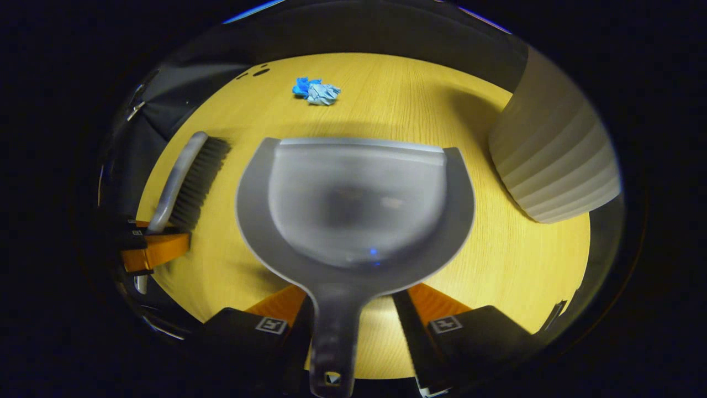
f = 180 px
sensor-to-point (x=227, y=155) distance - 19cm.
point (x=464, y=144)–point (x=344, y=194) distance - 17cm.
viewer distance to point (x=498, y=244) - 13cm.
